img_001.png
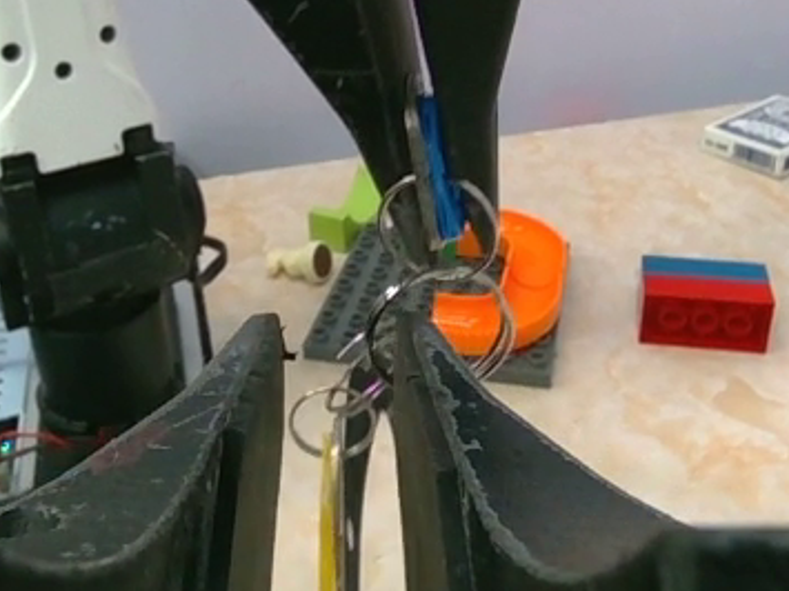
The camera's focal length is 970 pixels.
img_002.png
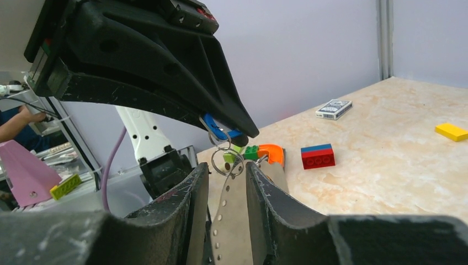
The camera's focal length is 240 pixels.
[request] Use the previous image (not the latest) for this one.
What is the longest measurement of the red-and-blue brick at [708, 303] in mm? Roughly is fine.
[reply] about 65 mm
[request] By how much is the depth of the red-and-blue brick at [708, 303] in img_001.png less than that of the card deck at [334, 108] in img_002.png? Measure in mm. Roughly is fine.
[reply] 196 mm
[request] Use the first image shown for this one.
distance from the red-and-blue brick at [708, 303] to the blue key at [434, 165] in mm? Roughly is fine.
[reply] about 387 mm
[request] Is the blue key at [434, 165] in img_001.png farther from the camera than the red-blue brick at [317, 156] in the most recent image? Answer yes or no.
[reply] no
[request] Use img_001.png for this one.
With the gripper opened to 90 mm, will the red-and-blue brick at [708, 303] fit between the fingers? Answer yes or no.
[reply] yes
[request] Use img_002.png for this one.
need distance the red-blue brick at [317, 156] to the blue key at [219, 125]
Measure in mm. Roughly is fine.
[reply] about 382 mm
